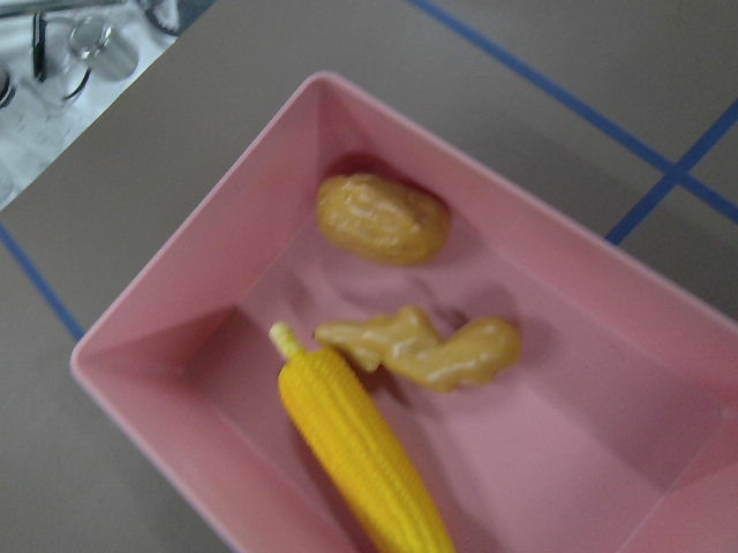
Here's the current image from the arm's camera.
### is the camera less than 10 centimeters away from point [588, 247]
No

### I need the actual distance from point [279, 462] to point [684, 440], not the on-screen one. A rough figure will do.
26 centimeters

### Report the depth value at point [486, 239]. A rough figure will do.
38 centimeters

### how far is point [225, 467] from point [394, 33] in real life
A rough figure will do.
35 centimeters

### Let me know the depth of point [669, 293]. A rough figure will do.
27 centimeters

